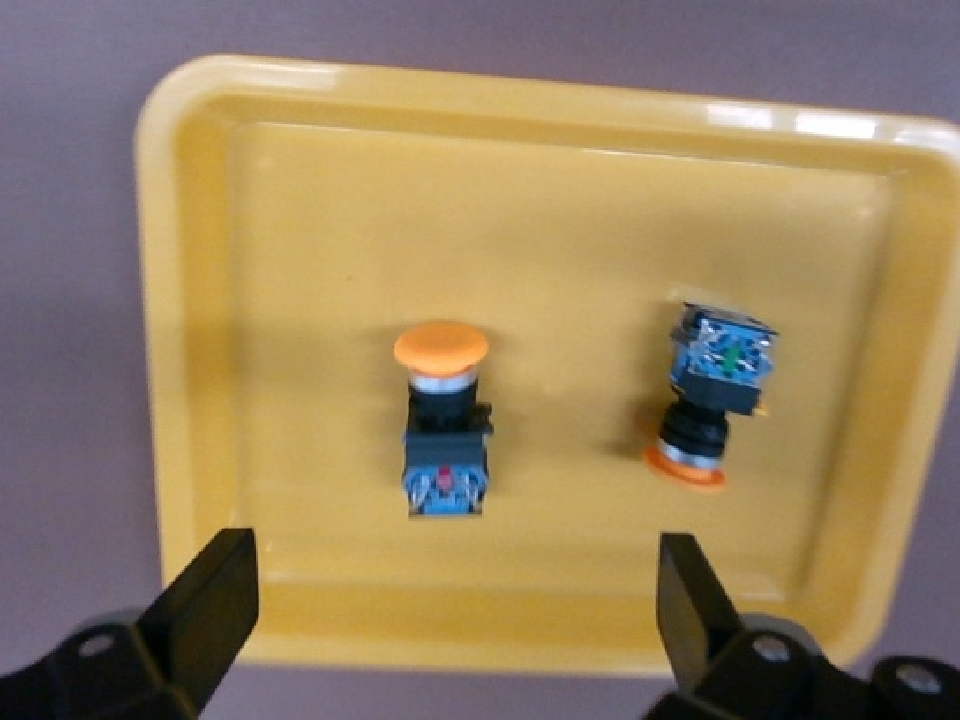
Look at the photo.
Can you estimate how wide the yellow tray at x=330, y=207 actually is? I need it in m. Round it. 0.33 metres.
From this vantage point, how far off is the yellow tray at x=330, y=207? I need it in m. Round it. 0.29 metres.
